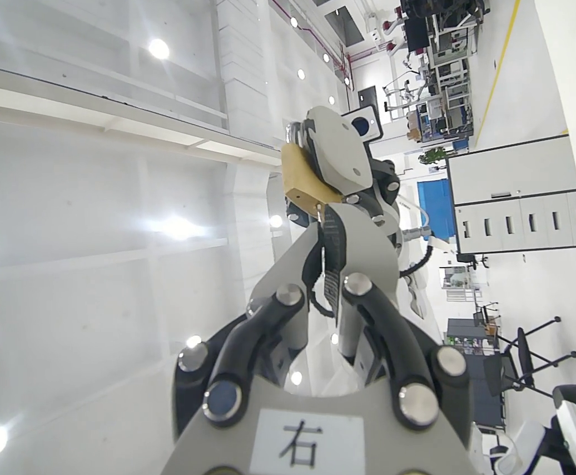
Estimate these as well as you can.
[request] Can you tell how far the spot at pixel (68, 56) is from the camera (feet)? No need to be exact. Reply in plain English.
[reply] The spot at pixel (68, 56) sits 9 feet from the camera.
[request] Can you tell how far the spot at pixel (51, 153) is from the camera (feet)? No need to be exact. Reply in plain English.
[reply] The spot at pixel (51, 153) sits 10 feet from the camera.
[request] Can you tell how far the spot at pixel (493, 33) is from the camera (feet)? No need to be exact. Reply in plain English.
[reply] The spot at pixel (493, 33) sits 10 feet from the camera.
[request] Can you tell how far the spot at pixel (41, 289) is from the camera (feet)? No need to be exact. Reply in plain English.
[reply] The spot at pixel (41, 289) sits 10 feet from the camera.
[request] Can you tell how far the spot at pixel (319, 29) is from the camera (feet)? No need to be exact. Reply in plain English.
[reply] The spot at pixel (319, 29) sits 21 feet from the camera.
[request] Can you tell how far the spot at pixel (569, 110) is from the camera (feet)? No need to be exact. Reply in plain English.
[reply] The spot at pixel (569, 110) sits 1 foot from the camera.
